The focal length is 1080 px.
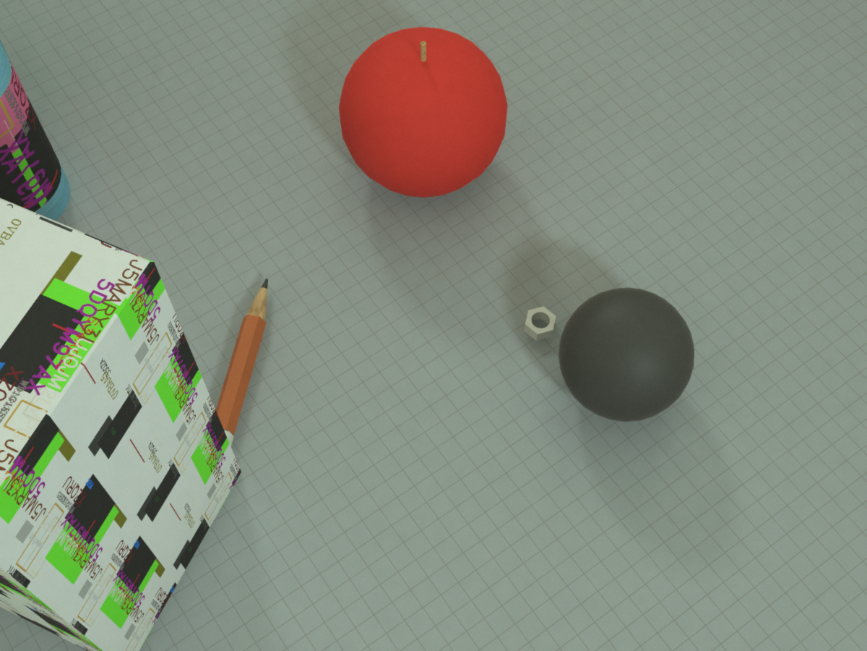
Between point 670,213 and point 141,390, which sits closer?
point 141,390

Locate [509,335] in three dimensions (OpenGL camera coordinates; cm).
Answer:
(3.5, -0.4, -49.7)

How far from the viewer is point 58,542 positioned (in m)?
0.324

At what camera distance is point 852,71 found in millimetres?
573

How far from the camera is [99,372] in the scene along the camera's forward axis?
12.11 inches

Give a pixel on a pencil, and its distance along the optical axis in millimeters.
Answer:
(242, 364), 477 millimeters

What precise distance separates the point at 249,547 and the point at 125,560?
0.077m

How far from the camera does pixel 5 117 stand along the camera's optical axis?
45.9 cm

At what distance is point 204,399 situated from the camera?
39.2 cm

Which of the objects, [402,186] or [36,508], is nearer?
[36,508]

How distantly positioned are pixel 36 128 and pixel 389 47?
16.2 centimetres

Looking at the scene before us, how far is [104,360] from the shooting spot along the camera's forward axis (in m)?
0.308

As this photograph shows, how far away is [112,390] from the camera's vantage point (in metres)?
0.320

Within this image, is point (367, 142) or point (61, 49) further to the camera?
point (61, 49)

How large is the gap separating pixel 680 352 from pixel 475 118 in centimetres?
13.7

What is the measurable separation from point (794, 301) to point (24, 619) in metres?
0.363

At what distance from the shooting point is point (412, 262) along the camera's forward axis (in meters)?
0.515

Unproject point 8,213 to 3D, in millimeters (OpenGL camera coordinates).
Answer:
(-126, 33, -320)
